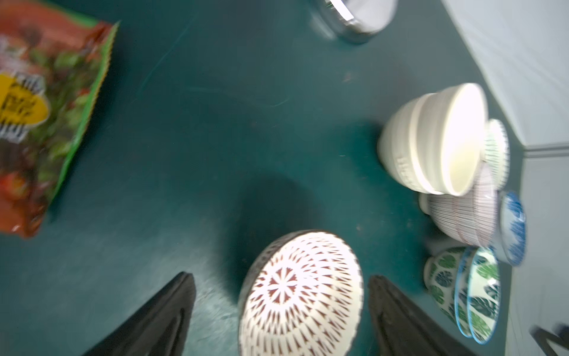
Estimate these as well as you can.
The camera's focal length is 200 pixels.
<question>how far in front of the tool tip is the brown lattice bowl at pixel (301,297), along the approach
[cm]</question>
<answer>6 cm.</answer>
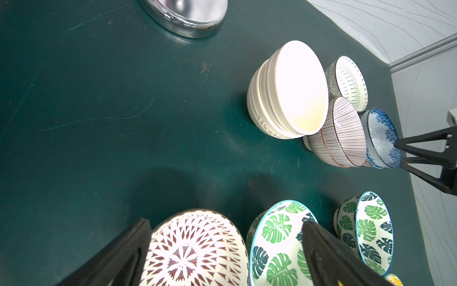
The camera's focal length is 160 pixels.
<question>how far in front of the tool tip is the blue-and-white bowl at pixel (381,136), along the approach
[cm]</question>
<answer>24 cm.</answer>
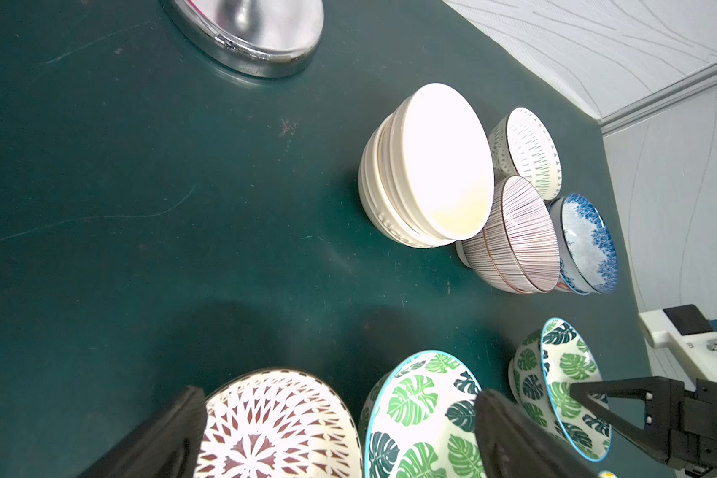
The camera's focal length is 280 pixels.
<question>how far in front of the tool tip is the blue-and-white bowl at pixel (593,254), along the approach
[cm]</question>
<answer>26 cm.</answer>
